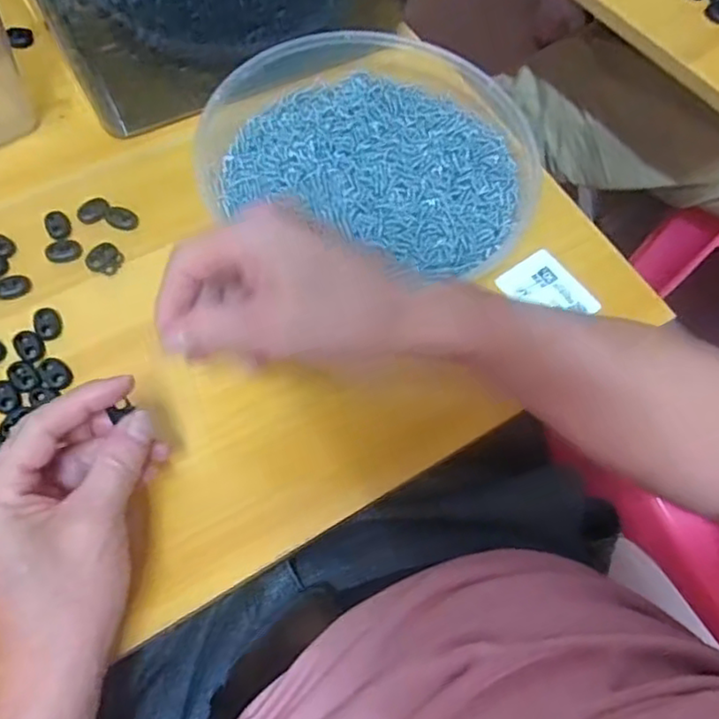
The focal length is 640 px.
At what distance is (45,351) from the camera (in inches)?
15.51

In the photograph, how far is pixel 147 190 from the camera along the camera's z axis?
449mm

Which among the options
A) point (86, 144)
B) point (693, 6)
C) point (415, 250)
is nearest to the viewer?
point (415, 250)

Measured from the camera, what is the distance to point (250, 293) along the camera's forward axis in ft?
0.952

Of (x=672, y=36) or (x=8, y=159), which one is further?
(x=672, y=36)

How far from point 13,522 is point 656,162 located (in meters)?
0.705

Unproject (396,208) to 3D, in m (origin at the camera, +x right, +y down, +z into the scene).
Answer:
(0.024, -0.101, 0.430)

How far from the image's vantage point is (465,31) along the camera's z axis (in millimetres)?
1407

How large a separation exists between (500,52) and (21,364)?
1.317 m

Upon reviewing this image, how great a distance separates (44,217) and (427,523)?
12.74 inches

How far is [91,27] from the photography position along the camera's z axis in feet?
1.261

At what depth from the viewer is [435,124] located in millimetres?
481

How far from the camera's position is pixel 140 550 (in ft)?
1.141

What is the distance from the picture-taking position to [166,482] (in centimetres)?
36.6

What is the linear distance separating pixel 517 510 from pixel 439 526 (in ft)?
0.165

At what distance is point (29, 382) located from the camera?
382 millimetres

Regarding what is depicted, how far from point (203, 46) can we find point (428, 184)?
0.585 ft

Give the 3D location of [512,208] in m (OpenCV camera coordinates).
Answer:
(0.104, -0.103, 0.436)

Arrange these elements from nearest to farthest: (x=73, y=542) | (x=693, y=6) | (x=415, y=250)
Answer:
(x=73, y=542), (x=415, y=250), (x=693, y=6)

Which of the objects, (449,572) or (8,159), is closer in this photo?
(449,572)

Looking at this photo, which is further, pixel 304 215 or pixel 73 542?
pixel 304 215

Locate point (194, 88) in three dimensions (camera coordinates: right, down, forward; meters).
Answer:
(-0.118, -0.193, 0.460)

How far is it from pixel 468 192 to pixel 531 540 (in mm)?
233
